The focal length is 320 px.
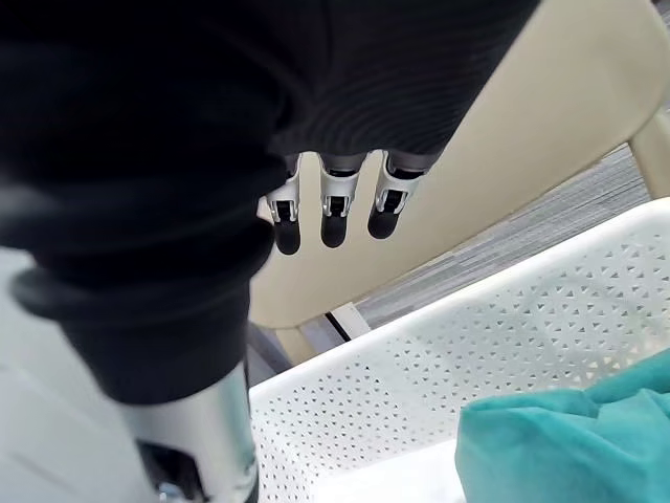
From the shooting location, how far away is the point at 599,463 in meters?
0.171

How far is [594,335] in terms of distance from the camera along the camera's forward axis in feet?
0.740

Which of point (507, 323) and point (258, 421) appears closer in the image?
point (507, 323)

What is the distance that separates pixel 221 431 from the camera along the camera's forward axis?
7.1 cm

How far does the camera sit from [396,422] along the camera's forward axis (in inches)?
11.48

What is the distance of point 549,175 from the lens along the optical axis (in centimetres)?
25.1

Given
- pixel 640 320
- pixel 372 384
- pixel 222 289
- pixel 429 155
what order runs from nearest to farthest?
pixel 222 289, pixel 429 155, pixel 640 320, pixel 372 384

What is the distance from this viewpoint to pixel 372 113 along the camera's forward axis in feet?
0.222

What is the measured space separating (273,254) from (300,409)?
0.156 meters

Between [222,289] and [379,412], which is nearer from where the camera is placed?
[222,289]

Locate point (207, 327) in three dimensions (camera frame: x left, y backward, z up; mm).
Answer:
(22, -60, -12)

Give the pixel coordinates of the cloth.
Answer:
(570,439)

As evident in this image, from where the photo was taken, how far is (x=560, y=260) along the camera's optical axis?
21.7 centimetres

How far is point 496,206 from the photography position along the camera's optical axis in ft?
0.890

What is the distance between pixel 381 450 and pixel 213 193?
32.3cm

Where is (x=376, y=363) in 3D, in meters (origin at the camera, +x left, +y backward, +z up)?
(-0.045, -0.275, -0.087)

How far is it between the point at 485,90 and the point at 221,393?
28.9cm

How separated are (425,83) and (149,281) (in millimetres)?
61
